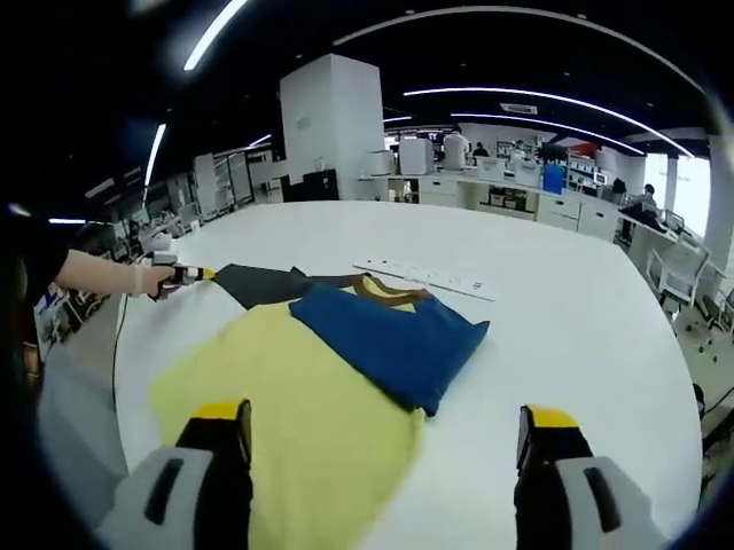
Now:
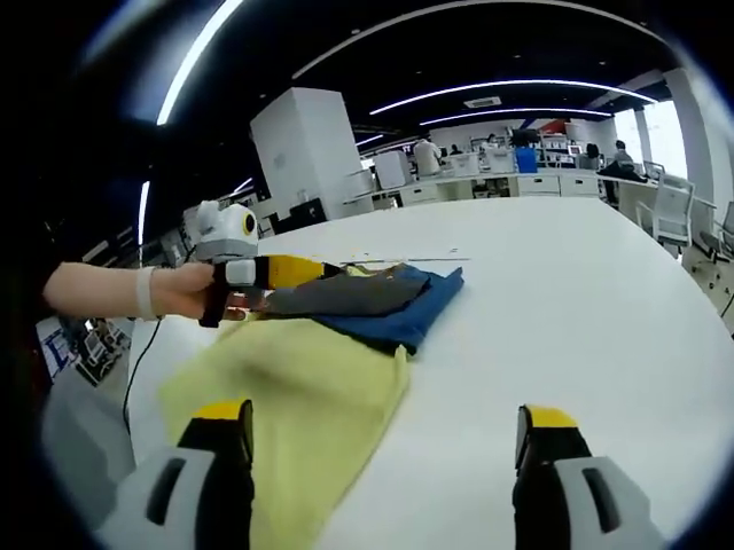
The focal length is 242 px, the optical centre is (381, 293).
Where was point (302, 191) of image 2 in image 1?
[319, 159]
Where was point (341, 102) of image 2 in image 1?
[377, 77]
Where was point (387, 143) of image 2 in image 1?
[413, 126]
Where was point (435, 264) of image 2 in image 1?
[457, 297]
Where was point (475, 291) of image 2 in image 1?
[495, 342]
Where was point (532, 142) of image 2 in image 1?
[559, 159]
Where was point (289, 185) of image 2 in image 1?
[307, 149]
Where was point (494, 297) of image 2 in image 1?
[513, 359]
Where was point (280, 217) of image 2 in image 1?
[292, 181]
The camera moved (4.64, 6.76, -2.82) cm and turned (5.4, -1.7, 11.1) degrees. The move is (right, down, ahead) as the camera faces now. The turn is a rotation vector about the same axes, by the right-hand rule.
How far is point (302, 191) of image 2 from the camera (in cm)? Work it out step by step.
In image 1: (319, 159)
Lens distortion: too large to triangulate
Depth: about 273.0 cm
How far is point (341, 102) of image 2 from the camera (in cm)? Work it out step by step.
In image 1: (377, 77)
Lens distortion: too large to triangulate
Depth: about 282.1 cm
